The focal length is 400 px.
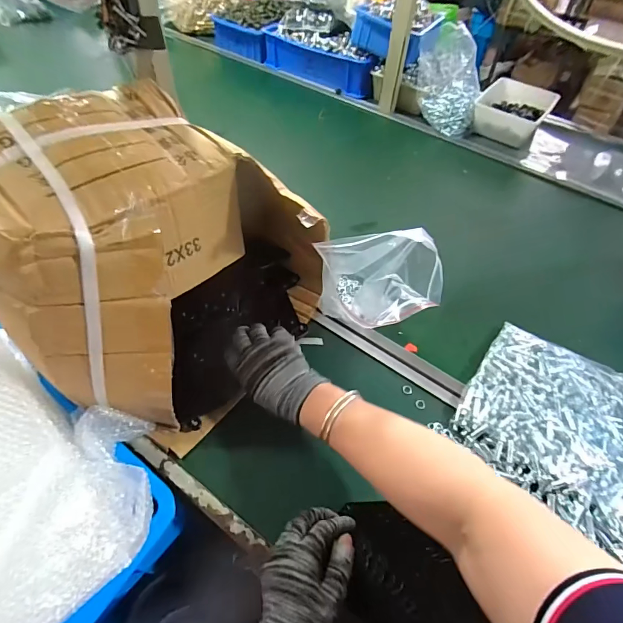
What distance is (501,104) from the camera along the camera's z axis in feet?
3.39

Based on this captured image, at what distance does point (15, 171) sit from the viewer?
0.32 meters

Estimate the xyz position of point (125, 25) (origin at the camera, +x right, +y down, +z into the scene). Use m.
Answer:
(-0.197, -0.303, 0.424)

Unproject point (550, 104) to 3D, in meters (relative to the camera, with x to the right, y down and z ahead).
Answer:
(0.600, -0.520, 1.005)

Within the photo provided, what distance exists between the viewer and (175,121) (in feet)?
1.38

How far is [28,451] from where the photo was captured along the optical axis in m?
0.39

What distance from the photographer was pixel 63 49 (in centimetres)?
132.8

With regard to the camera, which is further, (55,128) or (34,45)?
(34,45)

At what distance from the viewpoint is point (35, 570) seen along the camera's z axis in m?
0.36

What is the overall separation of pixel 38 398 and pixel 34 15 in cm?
162.3

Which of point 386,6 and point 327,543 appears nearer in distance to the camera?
point 327,543

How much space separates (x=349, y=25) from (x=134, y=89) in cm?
82.9

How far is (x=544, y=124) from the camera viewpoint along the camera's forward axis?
1.13 meters

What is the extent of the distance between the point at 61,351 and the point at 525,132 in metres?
1.04

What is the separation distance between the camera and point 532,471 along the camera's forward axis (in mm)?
472

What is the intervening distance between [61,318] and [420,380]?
0.44m

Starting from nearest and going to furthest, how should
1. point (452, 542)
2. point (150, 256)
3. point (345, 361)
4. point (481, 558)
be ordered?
point (481, 558)
point (452, 542)
point (150, 256)
point (345, 361)

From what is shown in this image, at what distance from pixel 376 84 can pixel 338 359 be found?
83.8 centimetres

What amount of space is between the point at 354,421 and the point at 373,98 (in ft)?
3.24

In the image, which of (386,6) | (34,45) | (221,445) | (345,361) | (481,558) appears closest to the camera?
(481,558)

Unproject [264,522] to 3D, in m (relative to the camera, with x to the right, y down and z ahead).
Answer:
(-0.053, 0.237, 0.450)

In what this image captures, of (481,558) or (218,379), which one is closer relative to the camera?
(481,558)

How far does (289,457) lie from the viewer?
49.7 cm
